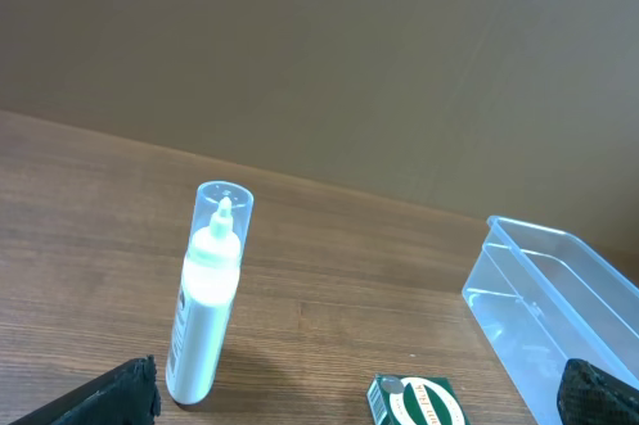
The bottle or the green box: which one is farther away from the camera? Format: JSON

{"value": "green box"}

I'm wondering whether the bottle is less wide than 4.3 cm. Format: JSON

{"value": true}

